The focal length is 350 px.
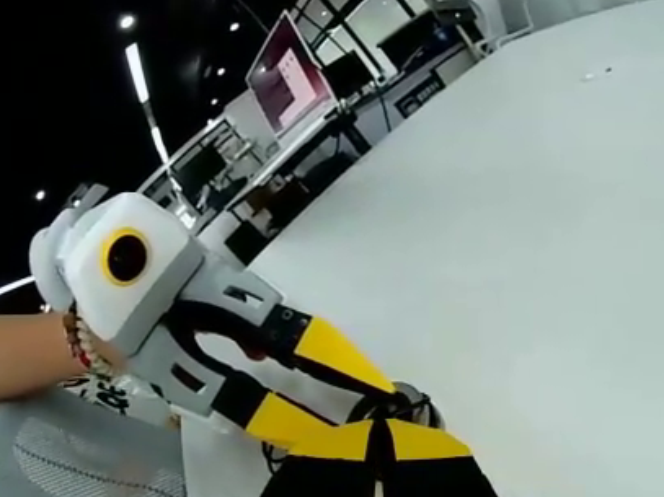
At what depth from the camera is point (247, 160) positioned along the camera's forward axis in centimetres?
402.1

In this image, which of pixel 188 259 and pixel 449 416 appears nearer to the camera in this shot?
pixel 449 416

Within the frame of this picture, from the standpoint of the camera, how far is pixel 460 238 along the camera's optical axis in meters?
0.233

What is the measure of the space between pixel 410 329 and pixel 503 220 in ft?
0.326

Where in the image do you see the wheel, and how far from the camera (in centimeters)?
[410,403], 13.0 centimeters

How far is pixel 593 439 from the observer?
0.263 ft

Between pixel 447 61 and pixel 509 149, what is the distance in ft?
6.513

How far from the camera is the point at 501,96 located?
1.387 ft

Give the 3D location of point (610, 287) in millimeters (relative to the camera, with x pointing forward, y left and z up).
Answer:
(118, -125, -18)

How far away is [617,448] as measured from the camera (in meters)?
0.070

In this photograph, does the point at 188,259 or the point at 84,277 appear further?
the point at 188,259

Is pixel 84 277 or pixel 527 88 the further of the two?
pixel 527 88

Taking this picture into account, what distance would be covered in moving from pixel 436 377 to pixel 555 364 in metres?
0.060

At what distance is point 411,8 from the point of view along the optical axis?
2687 mm

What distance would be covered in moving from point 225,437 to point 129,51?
2.987m

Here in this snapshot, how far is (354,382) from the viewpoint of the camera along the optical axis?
0.143 metres

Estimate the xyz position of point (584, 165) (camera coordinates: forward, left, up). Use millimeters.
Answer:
(190, -176, 60)

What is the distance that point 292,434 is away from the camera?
12.6cm
